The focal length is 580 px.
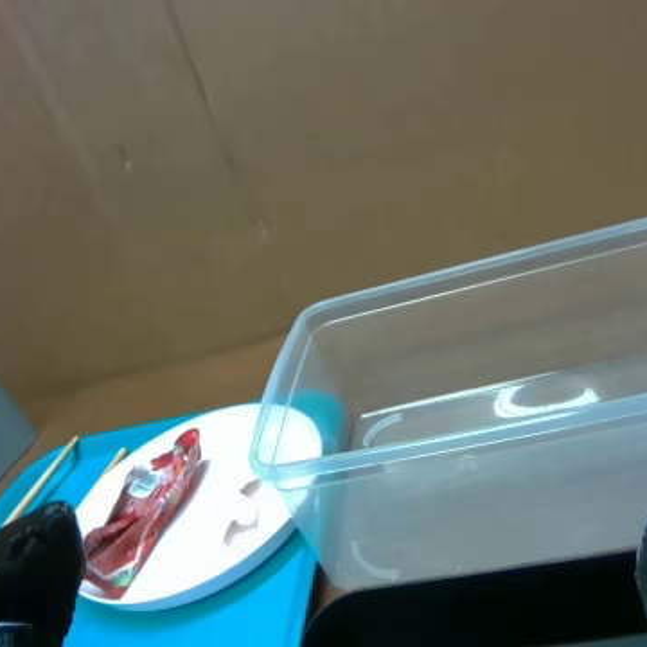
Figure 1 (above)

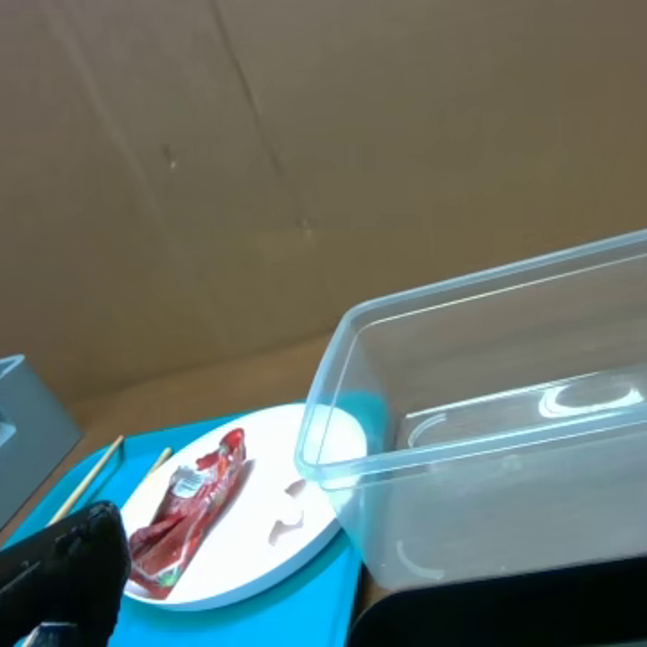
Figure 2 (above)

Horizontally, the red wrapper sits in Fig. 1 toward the left.
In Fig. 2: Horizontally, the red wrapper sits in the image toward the left.
